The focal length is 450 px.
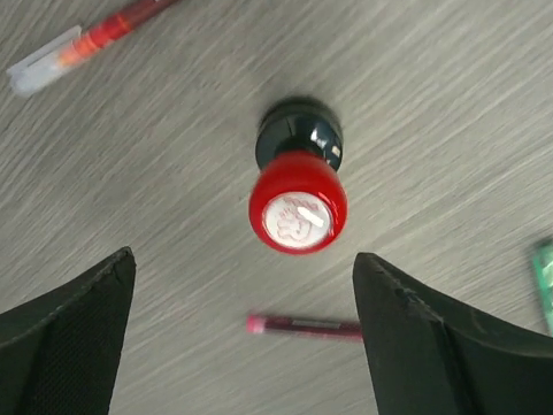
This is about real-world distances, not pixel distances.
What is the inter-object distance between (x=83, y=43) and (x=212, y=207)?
102 mm

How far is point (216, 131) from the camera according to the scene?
0.222m

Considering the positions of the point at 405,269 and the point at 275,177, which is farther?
the point at 405,269

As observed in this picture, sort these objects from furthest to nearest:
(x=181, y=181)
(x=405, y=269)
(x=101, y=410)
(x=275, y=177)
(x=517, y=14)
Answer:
(x=405, y=269) > (x=181, y=181) > (x=517, y=14) > (x=275, y=177) > (x=101, y=410)

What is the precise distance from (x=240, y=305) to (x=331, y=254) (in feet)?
0.227

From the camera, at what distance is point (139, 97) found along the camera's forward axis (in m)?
0.215

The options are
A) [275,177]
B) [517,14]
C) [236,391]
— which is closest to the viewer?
[275,177]

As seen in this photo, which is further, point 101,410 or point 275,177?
point 275,177

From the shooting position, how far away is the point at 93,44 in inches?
7.63

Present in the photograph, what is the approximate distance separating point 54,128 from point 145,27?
0.074m

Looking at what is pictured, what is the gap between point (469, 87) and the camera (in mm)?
204

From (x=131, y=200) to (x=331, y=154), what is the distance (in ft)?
0.384

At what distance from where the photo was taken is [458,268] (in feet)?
0.847

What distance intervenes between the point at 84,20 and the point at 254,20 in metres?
0.077

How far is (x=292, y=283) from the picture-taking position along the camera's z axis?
272 millimetres

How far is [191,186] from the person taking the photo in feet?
0.789

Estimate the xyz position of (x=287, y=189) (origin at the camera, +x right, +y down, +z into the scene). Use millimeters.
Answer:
(4, -6, 154)

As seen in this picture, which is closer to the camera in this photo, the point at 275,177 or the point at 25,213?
the point at 275,177

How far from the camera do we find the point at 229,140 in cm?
22.4

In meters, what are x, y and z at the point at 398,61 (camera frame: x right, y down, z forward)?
(0.053, -0.064, 0.199)

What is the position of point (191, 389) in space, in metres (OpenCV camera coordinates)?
(-0.064, 0.135, 0.334)

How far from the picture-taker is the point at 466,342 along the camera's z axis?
78 mm

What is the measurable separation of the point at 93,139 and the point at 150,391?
0.207 metres
